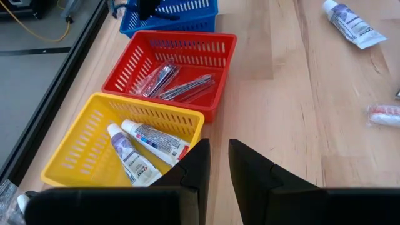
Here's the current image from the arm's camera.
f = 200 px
how far is the red basket near (187,50) in front of gripper along the direction its pointing
Answer: Roughly 21.1 centimetres
how far is the yellow basket near (82,144) in front of gripper along the direction its pointing
Answer: Roughly 12.1 centimetres
Which way, and how far, should the hand shift sideways to be centered on the red basket near (187,50)?
Answer: 3.1 centimetres to the left
Looking down from my wrist, is the yellow basket near (82,144) off to my left?
Answer: Yes
